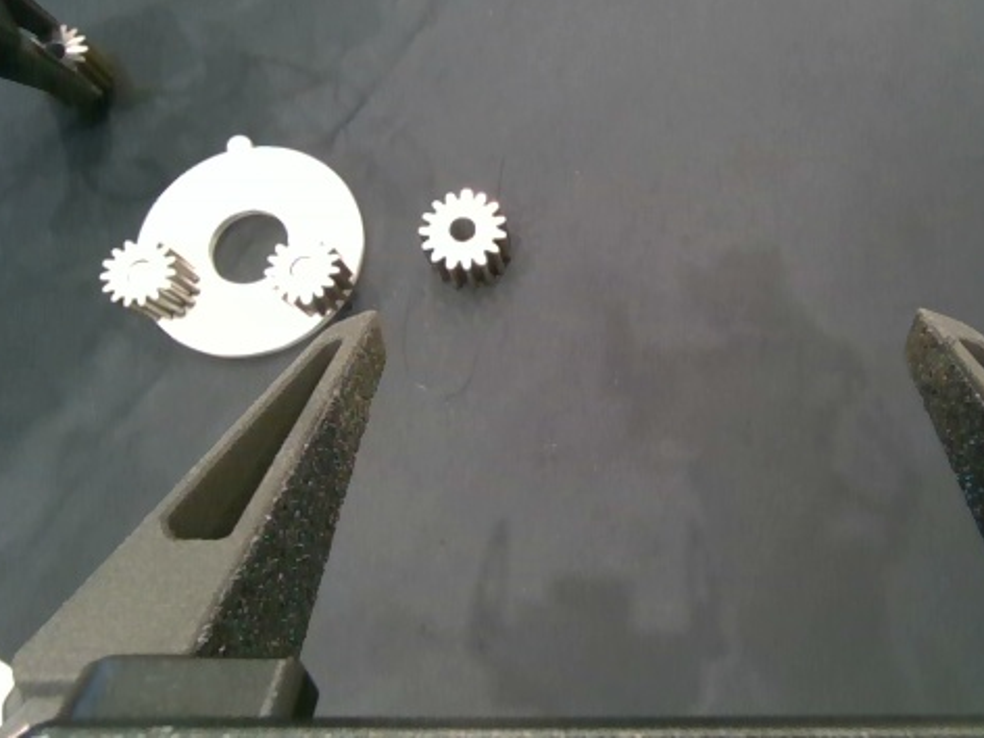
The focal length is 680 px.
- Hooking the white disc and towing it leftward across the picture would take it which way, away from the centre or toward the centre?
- Away from the centre
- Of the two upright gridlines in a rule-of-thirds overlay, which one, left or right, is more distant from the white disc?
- Right
